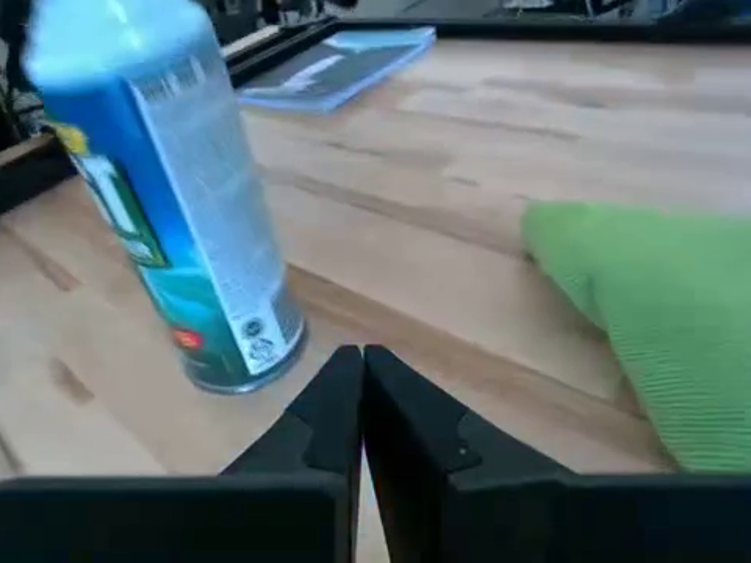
The microfiber cloth at (697,283) closer than 7 cm to the fingertips? Yes or no? no
